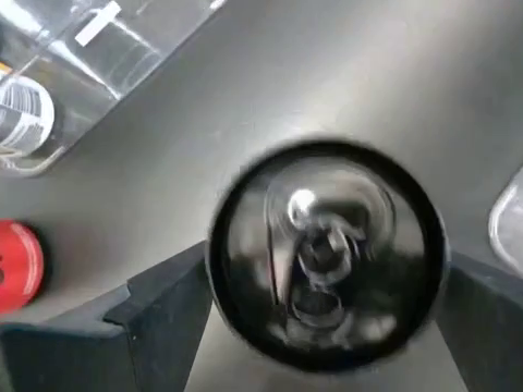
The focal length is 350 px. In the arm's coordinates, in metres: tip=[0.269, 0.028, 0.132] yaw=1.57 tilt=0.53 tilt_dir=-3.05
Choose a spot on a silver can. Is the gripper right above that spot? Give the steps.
Silver can: pixel (325, 261)
Going straight down, the gripper lands at: (319, 260)
Gap right in the picture ≈ 0.000 m
Gap up in the picture ≈ 0.000 m
Picture right, in the arm's axes = (cos(yaw), sin(yaw)) = (cos(1.57), sin(1.57)) = (0.001, 1.000)
Picture up, in the arm's axes = (-sin(yaw), cos(yaw)) = (-1.000, 0.001)
Move = gap right × picture right + gap up × picture up = 0.000 × (0.001, 1.000) + 0.000 × (-1.000, 0.001) = (0.000, 0.000) m
Target = tip + move = (0.269, 0.028) + (0.000, 0.000) = (0.269, 0.028) m
Length of the move = √(0.000² + 0.000²) = 0.000 m
Lined up (within 0.02 m)? 0.000 < 0.02, so yes
